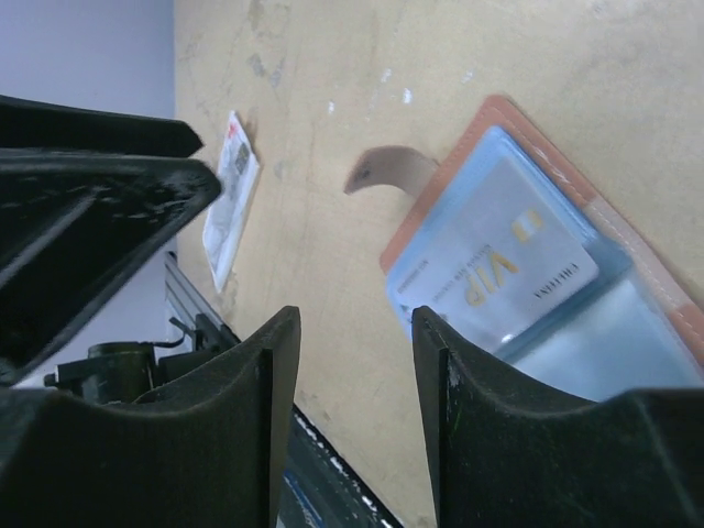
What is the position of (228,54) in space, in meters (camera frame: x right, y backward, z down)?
(-0.123, -0.401, -0.202)

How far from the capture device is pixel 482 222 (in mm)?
165

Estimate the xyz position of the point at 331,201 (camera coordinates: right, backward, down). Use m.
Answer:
(-0.018, -0.276, -0.043)

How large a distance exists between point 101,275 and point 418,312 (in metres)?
0.10

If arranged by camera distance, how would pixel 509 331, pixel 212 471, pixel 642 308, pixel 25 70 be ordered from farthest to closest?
pixel 25 70 → pixel 509 331 → pixel 642 308 → pixel 212 471

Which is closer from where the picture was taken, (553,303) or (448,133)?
(553,303)

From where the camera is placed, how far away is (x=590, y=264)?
5.18 inches

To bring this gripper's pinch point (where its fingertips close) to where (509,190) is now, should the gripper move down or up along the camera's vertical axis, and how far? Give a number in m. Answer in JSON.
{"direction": "up", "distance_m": 0.044}

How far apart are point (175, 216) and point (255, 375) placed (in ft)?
0.22

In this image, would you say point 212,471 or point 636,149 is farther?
point 636,149

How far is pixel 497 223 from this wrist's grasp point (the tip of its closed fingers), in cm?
6.2

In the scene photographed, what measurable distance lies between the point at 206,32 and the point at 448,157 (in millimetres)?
384

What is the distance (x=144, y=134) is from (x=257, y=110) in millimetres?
202

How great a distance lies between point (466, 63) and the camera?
18.0 centimetres

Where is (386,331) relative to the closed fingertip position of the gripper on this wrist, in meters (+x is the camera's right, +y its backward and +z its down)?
(0.016, -0.092, 0.019)

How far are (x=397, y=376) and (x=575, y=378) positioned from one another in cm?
10.9

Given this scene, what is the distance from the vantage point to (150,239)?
0.13 meters

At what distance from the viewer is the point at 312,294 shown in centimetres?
30.7

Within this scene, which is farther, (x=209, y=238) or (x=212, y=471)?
(x=209, y=238)

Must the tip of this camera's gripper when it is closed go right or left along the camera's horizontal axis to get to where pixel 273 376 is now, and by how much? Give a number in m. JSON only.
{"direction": "left", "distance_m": 0.018}

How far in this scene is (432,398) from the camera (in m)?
0.10

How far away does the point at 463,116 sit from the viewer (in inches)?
7.23

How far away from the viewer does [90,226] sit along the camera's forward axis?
122 mm

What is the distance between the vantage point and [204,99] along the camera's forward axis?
0.47m

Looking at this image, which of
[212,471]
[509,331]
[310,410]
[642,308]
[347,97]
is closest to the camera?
[212,471]

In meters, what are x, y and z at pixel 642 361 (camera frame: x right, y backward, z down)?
(0.082, -0.124, 0.026)

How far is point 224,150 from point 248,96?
64 mm
